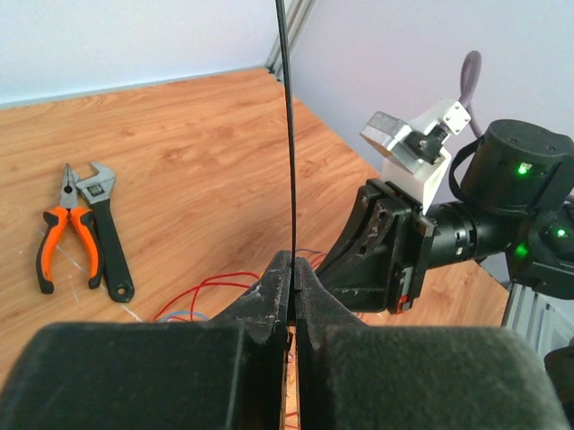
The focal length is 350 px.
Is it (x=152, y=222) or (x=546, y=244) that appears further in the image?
(x=152, y=222)

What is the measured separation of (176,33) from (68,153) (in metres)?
0.28

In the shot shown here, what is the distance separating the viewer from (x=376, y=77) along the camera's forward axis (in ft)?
2.41

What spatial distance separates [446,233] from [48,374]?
29.5cm

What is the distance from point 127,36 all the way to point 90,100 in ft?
0.37

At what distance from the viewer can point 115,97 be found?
54.0 cm

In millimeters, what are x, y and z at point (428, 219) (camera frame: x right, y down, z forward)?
(100, 1, 257)

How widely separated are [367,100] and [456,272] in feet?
1.32

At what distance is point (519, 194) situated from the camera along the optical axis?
26.8 centimetres

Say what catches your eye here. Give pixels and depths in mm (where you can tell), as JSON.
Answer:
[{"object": "black adjustable wrench", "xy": [106, 235], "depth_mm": 390}, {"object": "zip tie", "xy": [290, 134]}]

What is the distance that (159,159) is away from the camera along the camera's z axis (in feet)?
1.65

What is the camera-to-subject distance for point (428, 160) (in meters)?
0.25

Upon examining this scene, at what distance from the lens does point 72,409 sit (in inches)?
1.17

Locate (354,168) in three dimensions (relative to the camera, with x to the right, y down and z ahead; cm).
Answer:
(12.6, -10.0, 70.8)

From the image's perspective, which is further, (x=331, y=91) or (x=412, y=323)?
(x=331, y=91)

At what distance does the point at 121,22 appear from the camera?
50.2cm

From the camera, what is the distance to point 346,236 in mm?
298

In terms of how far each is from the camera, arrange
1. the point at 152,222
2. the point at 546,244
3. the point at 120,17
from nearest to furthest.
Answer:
the point at 546,244, the point at 152,222, the point at 120,17
